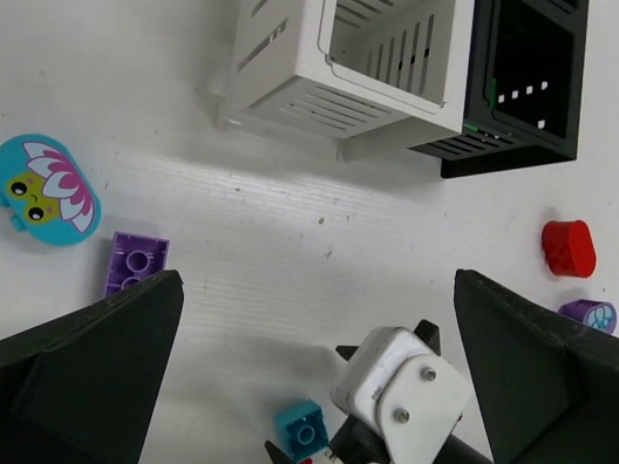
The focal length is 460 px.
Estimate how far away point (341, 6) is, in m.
0.300
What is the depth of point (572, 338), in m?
0.086
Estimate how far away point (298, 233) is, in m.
0.351
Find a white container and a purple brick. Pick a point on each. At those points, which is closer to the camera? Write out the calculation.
White container: pixel (351, 50), depth ≈ 34.3 cm
Purple brick: pixel (137, 256), depth ≈ 27.9 cm
Depths: 27.9 < 34.3
Closer: purple brick
